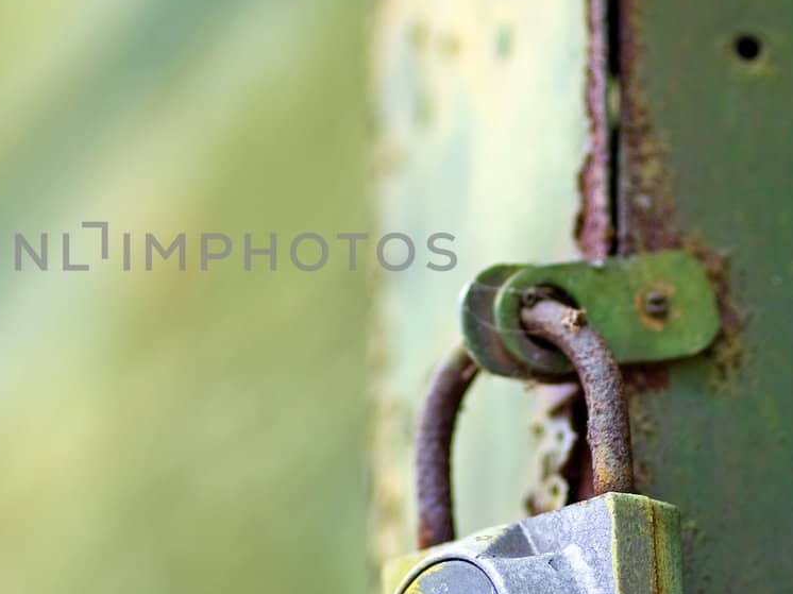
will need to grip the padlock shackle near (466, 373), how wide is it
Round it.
4 cm

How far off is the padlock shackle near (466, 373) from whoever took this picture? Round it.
60 cm

